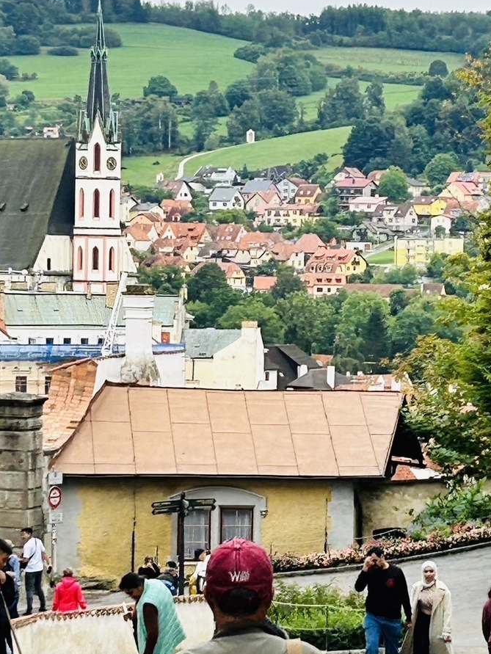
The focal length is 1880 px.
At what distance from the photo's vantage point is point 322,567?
54.6 feet

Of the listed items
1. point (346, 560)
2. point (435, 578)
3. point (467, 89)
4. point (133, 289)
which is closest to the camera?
point (435, 578)

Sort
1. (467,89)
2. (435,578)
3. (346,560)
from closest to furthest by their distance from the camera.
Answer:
(435,578), (346,560), (467,89)

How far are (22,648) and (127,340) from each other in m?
10.9

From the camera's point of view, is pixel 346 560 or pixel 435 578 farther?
pixel 346 560

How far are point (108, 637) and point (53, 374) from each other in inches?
306

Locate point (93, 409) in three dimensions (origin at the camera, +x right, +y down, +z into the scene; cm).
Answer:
(-149, 80, 1842)

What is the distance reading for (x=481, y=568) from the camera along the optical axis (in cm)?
1633

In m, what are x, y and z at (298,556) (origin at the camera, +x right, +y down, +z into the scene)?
(0.49, 2.13, 17.40)

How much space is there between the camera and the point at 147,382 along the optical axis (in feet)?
71.4

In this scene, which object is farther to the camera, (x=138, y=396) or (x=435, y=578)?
(x=138, y=396)

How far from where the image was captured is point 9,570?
12.7 meters

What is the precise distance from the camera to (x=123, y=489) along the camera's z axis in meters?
17.9

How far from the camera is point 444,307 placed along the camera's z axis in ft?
78.4

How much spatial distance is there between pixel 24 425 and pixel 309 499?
403cm

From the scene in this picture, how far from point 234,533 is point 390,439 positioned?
77.9 inches

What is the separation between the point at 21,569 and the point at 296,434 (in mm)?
4671

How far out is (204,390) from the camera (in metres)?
19.0

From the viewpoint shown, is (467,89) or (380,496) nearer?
(380,496)

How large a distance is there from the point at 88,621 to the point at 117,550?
5106mm

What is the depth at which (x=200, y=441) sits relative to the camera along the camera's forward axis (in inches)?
722

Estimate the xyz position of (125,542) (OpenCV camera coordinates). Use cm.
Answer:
(-113, 204, 1783)

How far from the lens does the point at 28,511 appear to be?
1516 centimetres
